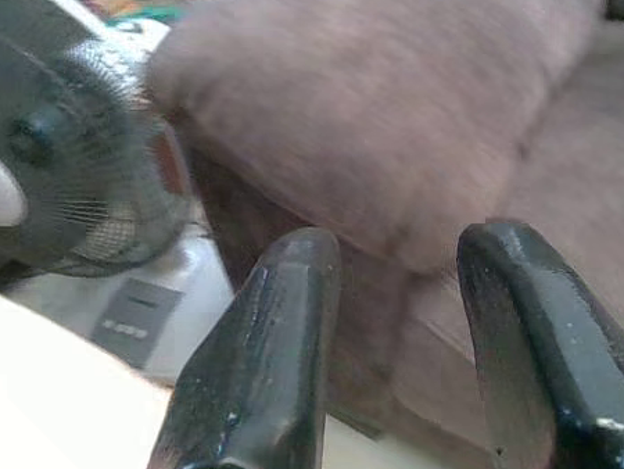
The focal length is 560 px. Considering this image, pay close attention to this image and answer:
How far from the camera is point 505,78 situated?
0.41 metres

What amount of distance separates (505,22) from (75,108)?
0.36m

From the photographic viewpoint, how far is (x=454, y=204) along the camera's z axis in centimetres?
36.0

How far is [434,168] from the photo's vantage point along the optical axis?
0.35 meters

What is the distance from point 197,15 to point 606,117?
0.37 metres

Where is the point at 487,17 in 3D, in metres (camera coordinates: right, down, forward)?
(0.139, -0.173, 0.424)

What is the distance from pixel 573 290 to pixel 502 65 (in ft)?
1.27

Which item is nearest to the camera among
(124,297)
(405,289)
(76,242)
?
(405,289)

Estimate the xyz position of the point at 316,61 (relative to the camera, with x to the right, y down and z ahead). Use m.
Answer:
(0.003, -0.110, 0.349)

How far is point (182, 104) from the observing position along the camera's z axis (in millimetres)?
380

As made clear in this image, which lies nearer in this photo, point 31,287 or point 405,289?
point 405,289

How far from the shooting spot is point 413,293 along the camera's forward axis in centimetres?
42.6

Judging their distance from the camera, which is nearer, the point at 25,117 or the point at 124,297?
the point at 25,117

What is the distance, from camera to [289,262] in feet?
0.26

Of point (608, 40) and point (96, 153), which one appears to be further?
point (608, 40)

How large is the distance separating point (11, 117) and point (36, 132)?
0.03 meters

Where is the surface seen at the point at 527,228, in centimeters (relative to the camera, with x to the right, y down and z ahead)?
(3.4, -0.1, 8.6)

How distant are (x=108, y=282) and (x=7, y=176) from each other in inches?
16.44

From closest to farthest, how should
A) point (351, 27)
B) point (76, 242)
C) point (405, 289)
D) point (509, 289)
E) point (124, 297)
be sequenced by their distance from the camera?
point (509, 289)
point (351, 27)
point (405, 289)
point (76, 242)
point (124, 297)

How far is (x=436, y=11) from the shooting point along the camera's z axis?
15.67 inches

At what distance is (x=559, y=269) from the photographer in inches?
2.91

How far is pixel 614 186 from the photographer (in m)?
0.43

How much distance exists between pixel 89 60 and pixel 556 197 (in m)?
0.39
